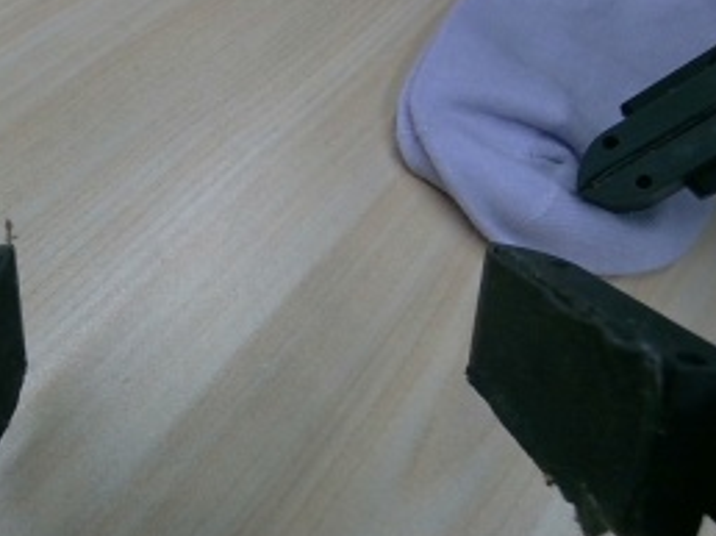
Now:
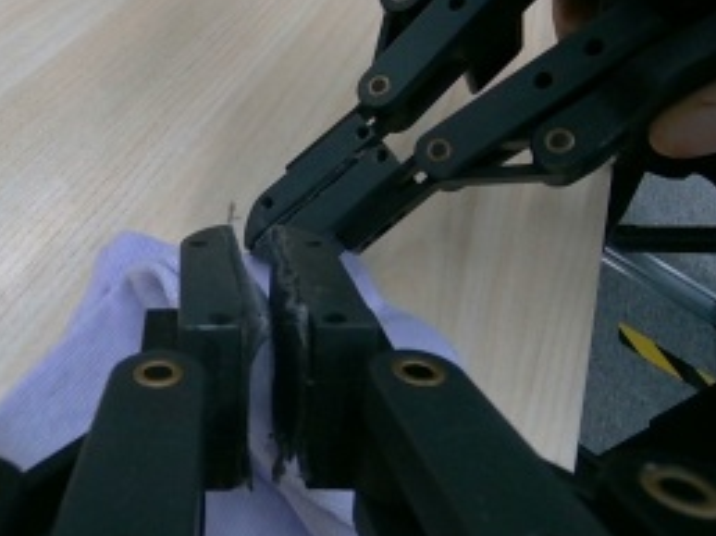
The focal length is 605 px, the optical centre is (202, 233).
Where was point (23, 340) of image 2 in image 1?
[418, 9]
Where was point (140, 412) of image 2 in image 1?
on the gripper
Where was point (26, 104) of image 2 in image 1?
out of view
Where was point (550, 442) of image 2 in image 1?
out of view
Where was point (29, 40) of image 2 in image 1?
out of view
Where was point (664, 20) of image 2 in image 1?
out of view
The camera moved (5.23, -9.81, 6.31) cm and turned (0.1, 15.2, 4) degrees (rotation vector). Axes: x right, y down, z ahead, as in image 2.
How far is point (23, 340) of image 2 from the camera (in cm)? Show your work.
Match in image 1: (418, 9)
Lens distortion: small
Corrected for the turn = (418, 9) rotated by (-0.1, -15.2, -4) degrees = (234, 14)
Parallax in y = 14 - 340 = -326 px
Pixels from centre = 14 - 233 = -219 px
Depth = (focal length * move down - pixels from centre * move ahead) / parallax = (605 * (-9.81) - (-219) * 6.31) / (-326) = (-5935.05 - (-1381.89)) / (-326) = -4553.16 / (-326) = 14.0 cm
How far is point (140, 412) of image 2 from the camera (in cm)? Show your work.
Match in image 1: it moves with the camera, so can't triangulate
Depth by eye: about 6.2 cm
